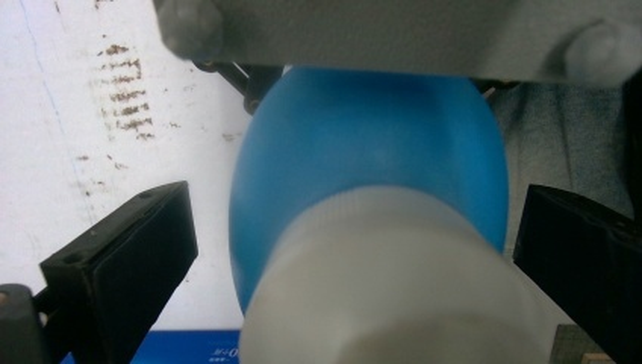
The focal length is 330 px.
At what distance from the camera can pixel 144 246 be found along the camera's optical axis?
0.293 ft

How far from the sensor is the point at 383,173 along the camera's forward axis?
3.31 inches

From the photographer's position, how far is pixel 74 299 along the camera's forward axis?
7.2 centimetres

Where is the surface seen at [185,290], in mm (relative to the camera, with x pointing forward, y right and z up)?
(308, -128, -101)

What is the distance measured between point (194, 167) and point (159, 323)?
0.168 meters

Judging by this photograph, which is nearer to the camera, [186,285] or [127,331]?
[127,331]

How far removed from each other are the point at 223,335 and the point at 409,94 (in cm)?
31.2

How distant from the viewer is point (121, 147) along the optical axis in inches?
10.52

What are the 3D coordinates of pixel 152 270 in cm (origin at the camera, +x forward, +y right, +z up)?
(9.3, -4.8, -2.5)

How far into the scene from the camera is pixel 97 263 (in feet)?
0.241

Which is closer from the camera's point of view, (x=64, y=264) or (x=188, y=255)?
(x=64, y=264)

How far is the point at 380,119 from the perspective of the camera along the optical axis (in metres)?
0.087

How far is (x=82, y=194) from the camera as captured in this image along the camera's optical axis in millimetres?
281

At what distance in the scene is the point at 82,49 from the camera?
24.5 centimetres

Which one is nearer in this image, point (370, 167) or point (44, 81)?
point (370, 167)

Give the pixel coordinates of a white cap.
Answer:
(394, 288)

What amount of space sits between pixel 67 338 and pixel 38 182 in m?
0.278

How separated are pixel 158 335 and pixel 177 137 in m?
0.197
